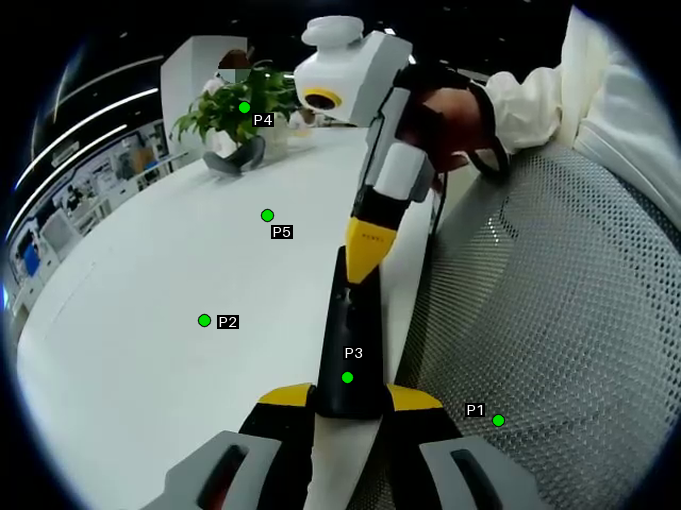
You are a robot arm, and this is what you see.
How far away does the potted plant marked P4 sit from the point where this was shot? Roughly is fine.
Around 0.42 m.
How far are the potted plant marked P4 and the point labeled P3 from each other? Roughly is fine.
Around 0.64 m.
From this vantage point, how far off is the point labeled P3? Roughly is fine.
Around 0.11 m.
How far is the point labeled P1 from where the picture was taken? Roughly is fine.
Around 0.07 m.
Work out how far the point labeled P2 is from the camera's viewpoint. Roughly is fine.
Around 0.16 m.
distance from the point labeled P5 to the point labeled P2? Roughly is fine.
Around 0.18 m.
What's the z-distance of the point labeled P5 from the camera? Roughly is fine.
Around 0.29 m.
